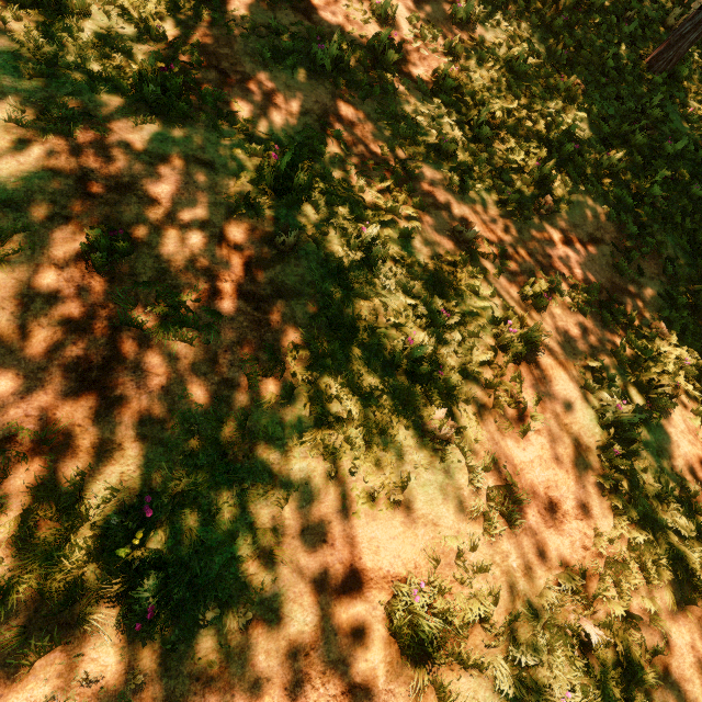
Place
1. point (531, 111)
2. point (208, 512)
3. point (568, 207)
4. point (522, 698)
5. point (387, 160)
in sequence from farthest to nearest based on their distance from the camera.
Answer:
point (531, 111), point (568, 207), point (387, 160), point (522, 698), point (208, 512)

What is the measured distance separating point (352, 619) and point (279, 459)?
158 centimetres

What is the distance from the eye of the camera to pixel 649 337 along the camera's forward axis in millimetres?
6012

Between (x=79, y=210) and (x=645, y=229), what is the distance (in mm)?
9801

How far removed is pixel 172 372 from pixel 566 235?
718 centimetres

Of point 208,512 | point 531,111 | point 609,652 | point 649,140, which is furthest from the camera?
point 649,140

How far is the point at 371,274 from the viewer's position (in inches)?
192

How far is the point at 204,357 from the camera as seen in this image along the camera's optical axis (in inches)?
147

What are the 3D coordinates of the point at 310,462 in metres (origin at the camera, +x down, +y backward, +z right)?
(1.16, -3.64, -0.42)

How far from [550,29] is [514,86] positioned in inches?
97.7

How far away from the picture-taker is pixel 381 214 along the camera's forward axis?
5.31m

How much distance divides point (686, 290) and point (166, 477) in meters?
9.62

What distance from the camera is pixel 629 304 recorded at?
6.45 metres

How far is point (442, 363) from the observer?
4520 millimetres

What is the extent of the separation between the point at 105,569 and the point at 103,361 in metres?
1.83

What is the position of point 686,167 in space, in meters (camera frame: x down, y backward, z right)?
(-4.21, -8.05, 7.68)

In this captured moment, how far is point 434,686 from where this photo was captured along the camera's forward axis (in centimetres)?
314

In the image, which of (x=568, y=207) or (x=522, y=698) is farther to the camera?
(x=568, y=207)

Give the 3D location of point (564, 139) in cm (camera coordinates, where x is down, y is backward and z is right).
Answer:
(-436, -725, 441)

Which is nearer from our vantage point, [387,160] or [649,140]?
[387,160]

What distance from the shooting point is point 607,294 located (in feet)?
20.9

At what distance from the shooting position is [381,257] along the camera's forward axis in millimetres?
4914

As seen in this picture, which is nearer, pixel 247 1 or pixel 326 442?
pixel 326 442
